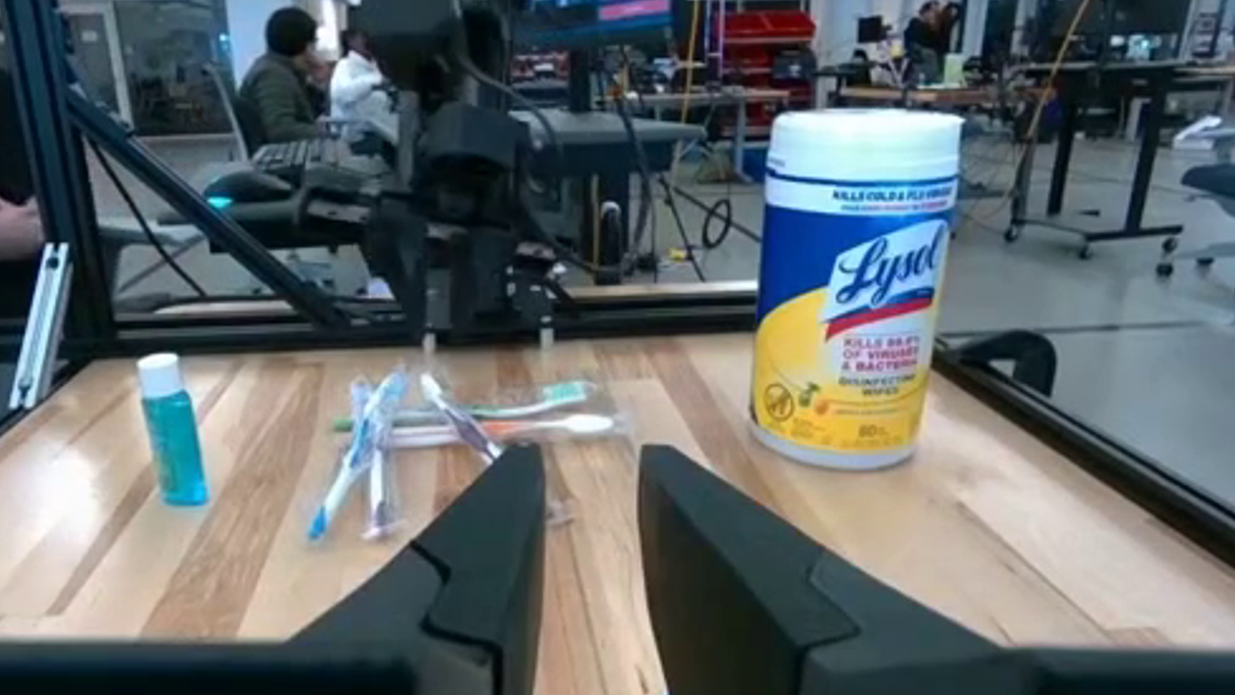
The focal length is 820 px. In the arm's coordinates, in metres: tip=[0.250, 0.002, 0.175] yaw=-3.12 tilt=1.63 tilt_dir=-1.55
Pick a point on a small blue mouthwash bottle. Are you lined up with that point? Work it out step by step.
Small blue mouthwash bottle: at (167, 405)
Where the gripper would land if lowered straight down: below the image
Error right in the image ≈ -0.216 m
Error up in the image ≈ 0.342 m
Image right, in the arm's axes = (cos(yaw), sin(yaw)) = (cos(-3.12), sin(-3.12)) = (-1.000, -0.022)
Image up, in the arm's axes = (-sin(yaw), cos(yaw)) = (0.022, -1.000)
Move = error right · image right + error up · image up = -0.216 · (-1.000, -0.022) + 0.342 · (0.022, -1.000) = (0.224, -0.337) m
Goal = tip + move = (0.250, 0.002) + (0.224, -0.337) = (0.474, -0.335) m
Distance to move = √(0.224² + (-0.337)²) = 0.405 m
Lined up (within 0.02 m)? 0.405 ≥ 0.02, so no
